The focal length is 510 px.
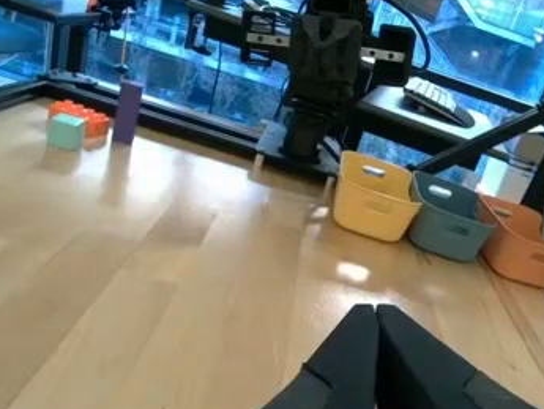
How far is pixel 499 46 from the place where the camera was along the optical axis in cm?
346.2

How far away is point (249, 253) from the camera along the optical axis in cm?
50.2

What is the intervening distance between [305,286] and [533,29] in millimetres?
3659

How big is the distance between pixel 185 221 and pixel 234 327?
0.571 feet

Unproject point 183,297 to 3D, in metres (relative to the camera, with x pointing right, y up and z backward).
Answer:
(-0.068, -0.074, -0.406)

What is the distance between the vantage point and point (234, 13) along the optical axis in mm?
1220

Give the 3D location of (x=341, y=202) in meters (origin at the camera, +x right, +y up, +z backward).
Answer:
(0.084, 0.001, -0.608)

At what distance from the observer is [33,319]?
0.339 meters

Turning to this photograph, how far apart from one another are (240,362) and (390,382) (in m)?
0.286

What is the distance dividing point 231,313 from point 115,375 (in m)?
0.112

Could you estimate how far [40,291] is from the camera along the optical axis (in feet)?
1.205

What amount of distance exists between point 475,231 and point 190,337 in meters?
0.397

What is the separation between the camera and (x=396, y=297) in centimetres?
49.6

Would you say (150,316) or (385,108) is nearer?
(150,316)

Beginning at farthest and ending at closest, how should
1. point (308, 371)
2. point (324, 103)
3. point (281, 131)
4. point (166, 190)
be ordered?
point (281, 131)
point (324, 103)
point (166, 190)
point (308, 371)

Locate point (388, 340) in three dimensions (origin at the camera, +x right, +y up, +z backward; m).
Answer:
(0.019, -0.023, -0.082)

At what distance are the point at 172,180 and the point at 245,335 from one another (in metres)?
0.289

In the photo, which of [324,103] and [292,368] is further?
[324,103]

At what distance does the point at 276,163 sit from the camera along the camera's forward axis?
0.762 meters

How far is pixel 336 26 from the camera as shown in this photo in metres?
0.585

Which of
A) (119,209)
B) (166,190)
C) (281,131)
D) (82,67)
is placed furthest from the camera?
(82,67)

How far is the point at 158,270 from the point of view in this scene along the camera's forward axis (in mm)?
433

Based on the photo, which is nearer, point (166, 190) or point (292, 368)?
point (292, 368)
